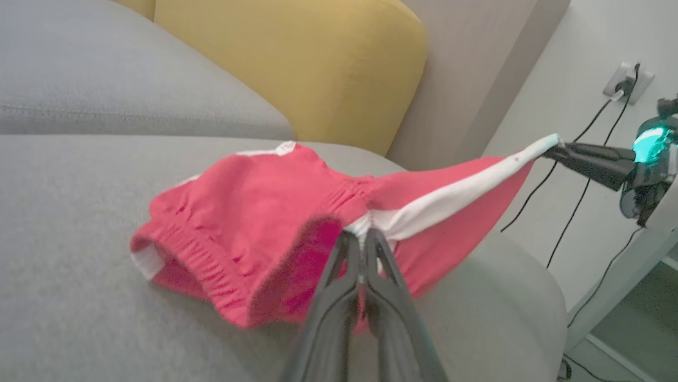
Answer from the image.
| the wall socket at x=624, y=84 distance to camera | 815 millimetres |
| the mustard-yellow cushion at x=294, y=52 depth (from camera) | 824 millimetres |
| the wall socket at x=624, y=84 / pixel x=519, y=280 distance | 814 millimetres |
